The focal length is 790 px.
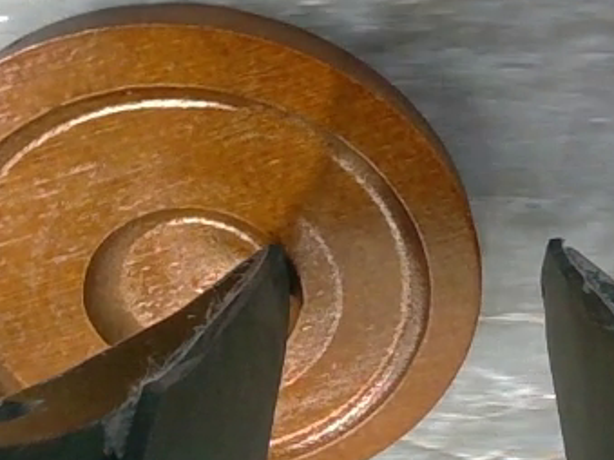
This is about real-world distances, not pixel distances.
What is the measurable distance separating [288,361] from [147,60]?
2.62 inches

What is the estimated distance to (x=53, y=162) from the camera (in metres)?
0.143

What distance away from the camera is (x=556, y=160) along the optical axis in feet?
0.478

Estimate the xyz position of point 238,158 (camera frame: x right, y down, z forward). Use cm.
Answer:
(-1.2, -1.3, 14.2)

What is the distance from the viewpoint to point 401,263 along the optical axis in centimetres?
15.1

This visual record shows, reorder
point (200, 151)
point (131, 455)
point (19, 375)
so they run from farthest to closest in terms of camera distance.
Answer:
point (19, 375) → point (200, 151) → point (131, 455)

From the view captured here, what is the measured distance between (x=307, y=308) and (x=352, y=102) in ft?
0.146

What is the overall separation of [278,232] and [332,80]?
0.032m

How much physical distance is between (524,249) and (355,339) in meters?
0.039

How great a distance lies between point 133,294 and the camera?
159mm

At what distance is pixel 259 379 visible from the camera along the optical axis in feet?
0.409

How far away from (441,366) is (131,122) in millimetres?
78

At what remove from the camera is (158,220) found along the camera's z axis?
150 millimetres

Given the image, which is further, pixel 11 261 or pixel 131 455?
pixel 11 261

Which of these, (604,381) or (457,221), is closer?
(604,381)

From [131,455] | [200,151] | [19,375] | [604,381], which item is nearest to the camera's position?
[131,455]

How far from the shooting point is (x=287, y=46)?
0.130 m

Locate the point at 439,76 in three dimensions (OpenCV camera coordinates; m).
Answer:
(0.024, -0.027, 0.138)

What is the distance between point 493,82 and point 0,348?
108 millimetres

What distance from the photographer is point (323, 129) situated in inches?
5.43

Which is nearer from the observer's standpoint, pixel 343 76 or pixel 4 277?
pixel 343 76

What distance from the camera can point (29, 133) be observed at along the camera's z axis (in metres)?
0.141

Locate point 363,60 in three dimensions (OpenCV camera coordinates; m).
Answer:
(0.010, -0.030, 0.137)
